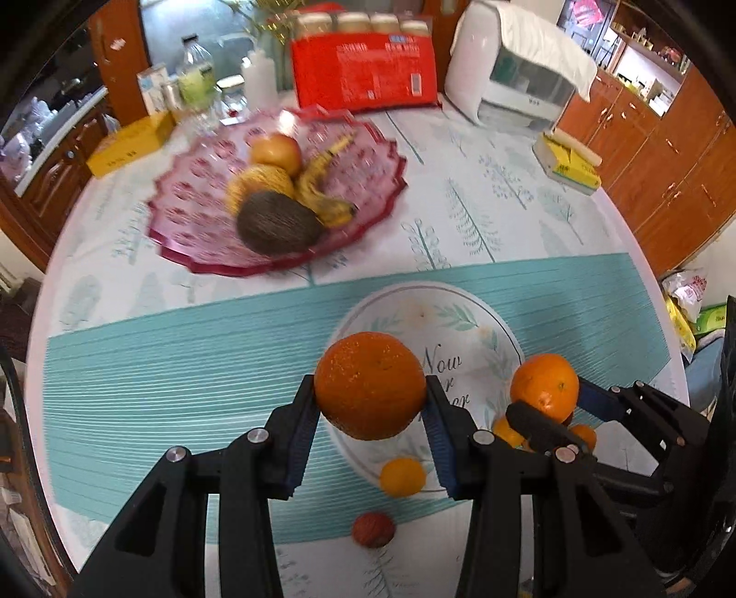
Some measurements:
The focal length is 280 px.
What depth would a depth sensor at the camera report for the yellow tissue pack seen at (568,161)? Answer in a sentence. That's 37.8 cm.
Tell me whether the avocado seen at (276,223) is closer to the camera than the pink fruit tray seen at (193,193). Yes
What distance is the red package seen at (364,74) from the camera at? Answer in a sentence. I'd estimate 34.7 cm.
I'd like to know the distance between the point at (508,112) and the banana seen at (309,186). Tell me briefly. About 47.3 cm, straight-line.
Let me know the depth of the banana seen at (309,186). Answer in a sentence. It's about 27.5 cm away.
